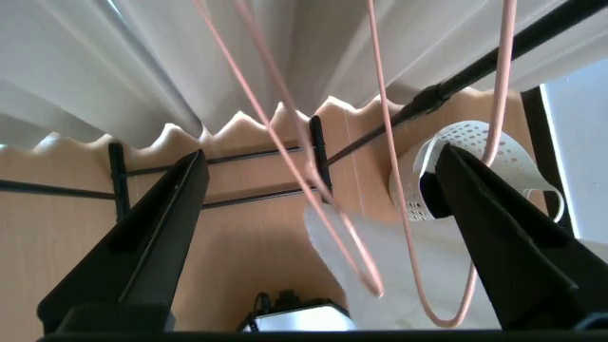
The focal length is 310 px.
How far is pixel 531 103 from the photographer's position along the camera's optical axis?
1.366 metres

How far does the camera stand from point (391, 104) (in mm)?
1300

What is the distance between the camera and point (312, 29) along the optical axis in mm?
688

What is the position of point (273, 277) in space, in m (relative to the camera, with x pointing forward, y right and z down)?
(1.173, -0.106, 0.405)

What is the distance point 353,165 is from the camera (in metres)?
1.270

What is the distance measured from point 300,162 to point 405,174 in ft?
1.310

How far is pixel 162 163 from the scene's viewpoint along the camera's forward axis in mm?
1174

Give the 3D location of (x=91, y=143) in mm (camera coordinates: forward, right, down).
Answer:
(1144, -779, -102)

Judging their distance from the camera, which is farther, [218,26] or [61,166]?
[61,166]

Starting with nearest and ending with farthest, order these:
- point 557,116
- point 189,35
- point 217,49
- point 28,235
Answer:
point 189,35, point 217,49, point 28,235, point 557,116

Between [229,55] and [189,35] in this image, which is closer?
[189,35]

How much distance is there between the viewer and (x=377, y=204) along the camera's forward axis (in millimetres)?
1259

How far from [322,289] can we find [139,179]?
81.1 centimetres

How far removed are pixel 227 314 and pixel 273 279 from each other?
0.206 metres

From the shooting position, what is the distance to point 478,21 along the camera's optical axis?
0.731 meters

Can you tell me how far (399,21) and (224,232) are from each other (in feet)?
2.959

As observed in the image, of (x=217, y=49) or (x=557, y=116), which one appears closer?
(x=217, y=49)

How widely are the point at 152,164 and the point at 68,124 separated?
30.1 cm

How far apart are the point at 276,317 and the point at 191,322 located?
16.01 inches

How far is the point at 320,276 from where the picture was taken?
119.6 cm

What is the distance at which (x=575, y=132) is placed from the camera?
3.958ft

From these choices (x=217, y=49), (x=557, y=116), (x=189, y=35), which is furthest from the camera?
(x=557, y=116)

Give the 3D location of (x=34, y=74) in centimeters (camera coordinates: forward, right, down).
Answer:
(55.0, -47.7, -17.3)
